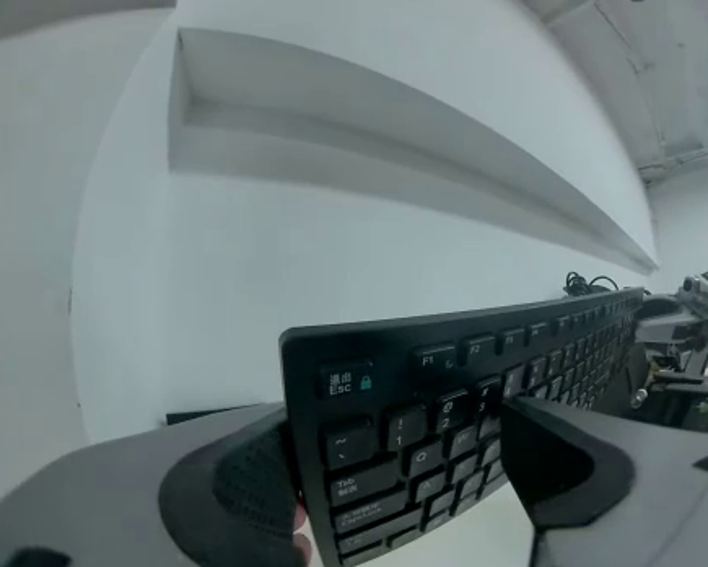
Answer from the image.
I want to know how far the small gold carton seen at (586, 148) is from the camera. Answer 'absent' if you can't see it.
absent

Locate the keyboard and estimate the distance from the camera (centimetres). Answer 'absent' if you can't see it.
(425, 421), 8.3 cm

